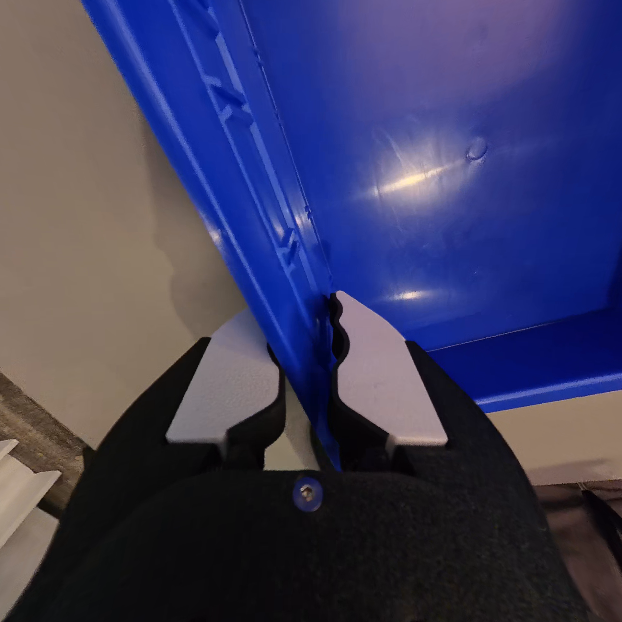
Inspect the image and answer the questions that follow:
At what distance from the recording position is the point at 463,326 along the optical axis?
19.4 centimetres

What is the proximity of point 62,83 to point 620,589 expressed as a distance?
2.110 ft

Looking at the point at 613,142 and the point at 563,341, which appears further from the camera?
the point at 563,341

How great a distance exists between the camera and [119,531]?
0.044 metres

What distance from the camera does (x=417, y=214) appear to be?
0.155 metres

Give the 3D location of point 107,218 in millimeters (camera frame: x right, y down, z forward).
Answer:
(-124, -57, 159)

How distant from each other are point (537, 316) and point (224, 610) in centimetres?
23.6

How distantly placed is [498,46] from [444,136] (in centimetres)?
3.7

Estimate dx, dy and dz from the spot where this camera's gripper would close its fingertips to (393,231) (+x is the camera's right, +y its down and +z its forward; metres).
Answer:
(0.052, -0.041, 0.016)

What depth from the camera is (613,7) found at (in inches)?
4.40

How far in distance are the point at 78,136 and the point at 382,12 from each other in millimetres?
160

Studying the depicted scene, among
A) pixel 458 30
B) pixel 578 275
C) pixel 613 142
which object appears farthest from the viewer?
pixel 578 275

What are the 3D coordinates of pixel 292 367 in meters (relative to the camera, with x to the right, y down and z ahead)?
(-0.007, 0.019, 0.090)

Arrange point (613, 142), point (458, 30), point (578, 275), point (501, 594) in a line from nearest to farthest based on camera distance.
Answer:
point (501, 594) → point (458, 30) → point (613, 142) → point (578, 275)

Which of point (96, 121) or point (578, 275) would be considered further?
point (578, 275)

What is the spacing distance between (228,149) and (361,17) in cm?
10.2

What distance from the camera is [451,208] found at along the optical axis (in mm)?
153

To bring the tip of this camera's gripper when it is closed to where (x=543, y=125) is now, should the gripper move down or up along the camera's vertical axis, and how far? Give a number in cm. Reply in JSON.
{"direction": "up", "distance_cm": 8.6}

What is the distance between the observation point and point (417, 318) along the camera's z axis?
0.191 metres

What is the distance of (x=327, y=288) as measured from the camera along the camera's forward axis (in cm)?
15.5

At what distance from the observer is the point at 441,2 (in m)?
0.111

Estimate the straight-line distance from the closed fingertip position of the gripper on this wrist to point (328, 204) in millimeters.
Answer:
56

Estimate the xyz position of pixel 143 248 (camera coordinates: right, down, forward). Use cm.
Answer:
(-10.8, -4.0, 16.9)

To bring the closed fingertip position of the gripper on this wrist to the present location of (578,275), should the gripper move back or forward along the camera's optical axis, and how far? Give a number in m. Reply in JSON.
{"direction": "forward", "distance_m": 0.028}

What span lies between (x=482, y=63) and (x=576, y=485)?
20.62 inches

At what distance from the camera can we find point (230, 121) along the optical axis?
0.260 feet

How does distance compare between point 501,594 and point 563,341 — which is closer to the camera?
point 501,594
